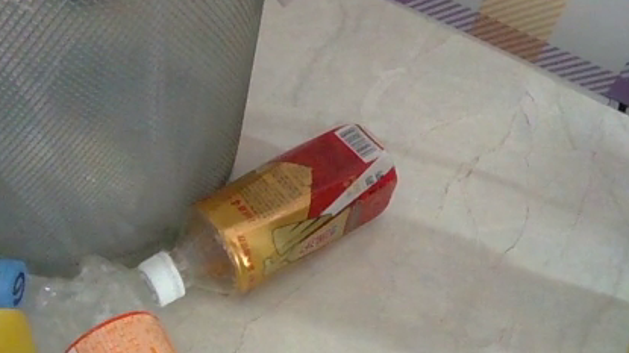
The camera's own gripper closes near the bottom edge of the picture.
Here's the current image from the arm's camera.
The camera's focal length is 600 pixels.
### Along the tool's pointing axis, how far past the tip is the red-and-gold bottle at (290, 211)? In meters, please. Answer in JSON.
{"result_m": 0.247}

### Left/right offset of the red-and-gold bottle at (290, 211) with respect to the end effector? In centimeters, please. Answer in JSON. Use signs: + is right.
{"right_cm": -2.3}

